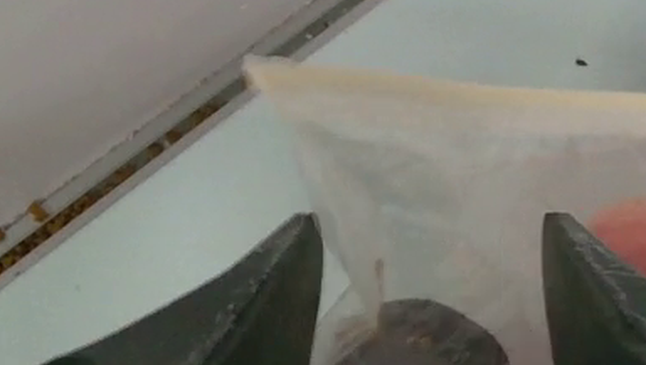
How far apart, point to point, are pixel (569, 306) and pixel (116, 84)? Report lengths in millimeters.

Approximately 288 millimeters.

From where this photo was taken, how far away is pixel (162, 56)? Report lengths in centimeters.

Approximately 35.7 centimeters.

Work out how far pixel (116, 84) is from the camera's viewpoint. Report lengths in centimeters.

Approximately 35.7 centimeters.

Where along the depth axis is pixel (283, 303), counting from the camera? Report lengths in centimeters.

Approximately 10.9 centimeters.

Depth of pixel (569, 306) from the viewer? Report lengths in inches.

Approximately 4.3 inches.

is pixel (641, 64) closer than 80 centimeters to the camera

Yes.

